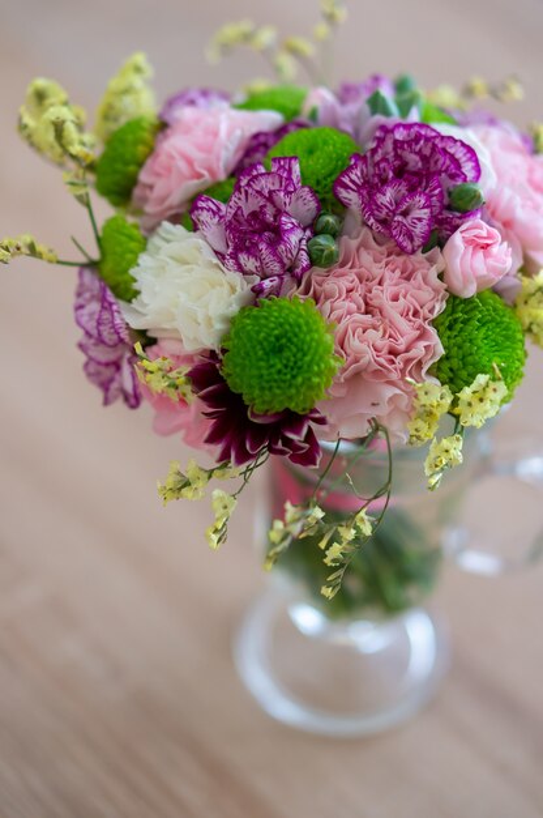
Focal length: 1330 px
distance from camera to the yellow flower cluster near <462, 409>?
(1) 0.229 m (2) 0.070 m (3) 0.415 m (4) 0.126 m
3
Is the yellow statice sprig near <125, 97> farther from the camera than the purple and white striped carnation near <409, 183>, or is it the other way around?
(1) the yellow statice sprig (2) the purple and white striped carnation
1
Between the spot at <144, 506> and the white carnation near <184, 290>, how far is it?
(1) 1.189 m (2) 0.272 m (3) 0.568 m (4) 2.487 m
2
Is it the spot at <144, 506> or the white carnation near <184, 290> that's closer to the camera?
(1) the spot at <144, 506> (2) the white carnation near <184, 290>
2
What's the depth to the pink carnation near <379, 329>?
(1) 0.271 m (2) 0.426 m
2
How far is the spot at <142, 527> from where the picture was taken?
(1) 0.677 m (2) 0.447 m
1
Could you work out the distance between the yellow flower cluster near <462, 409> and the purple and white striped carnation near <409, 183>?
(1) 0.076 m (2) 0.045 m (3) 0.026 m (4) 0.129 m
1
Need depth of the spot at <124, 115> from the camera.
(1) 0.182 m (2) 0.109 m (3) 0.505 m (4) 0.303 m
3
